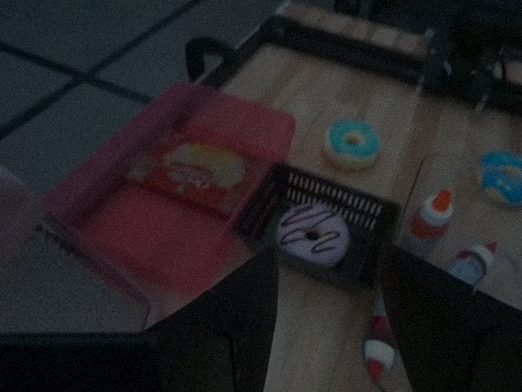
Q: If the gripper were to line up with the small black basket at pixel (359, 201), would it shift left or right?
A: right
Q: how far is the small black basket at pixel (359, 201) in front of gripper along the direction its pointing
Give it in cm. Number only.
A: 29.2
